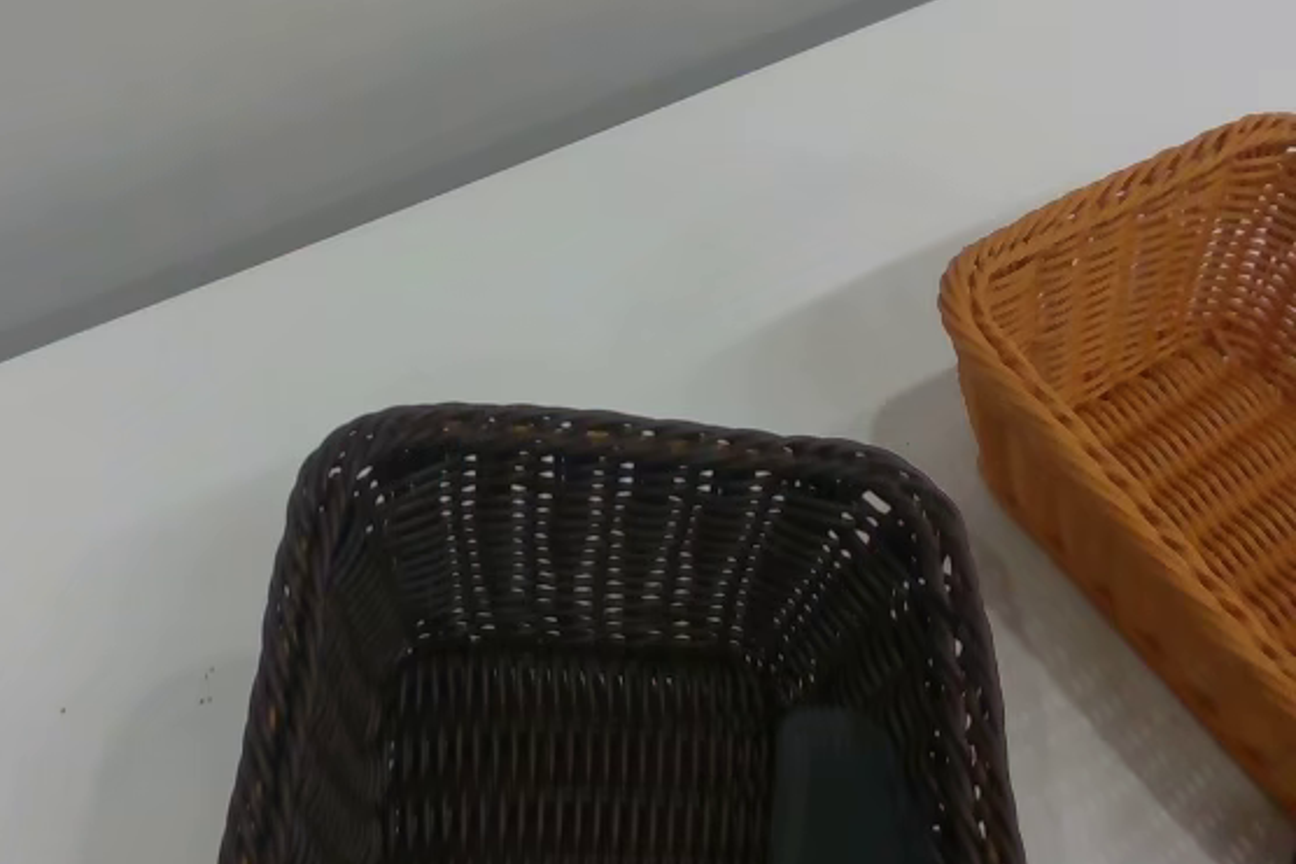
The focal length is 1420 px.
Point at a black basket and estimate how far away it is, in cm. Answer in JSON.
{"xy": [623, 737], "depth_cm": 48.9}
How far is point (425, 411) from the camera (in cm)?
43.9
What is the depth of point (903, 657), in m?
0.43
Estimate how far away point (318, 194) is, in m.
0.71
